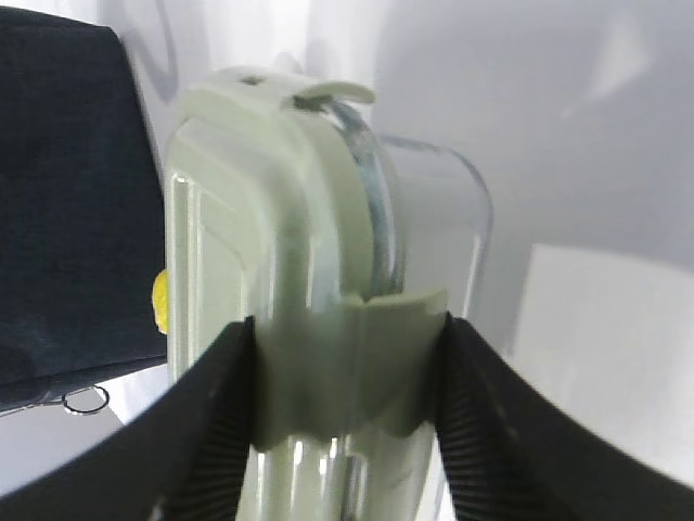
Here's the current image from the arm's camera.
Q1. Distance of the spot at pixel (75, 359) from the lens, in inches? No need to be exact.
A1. 13 in.

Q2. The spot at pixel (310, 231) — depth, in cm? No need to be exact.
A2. It's about 9 cm away.

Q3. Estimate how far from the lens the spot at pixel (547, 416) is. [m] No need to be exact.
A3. The spot at pixel (547, 416) sits about 0.08 m away.

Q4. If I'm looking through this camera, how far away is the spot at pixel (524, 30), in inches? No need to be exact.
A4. I'd say 5 in.

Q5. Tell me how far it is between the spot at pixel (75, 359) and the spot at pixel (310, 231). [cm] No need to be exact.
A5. roughly 29 cm

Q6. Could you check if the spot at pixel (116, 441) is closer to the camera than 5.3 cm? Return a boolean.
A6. False

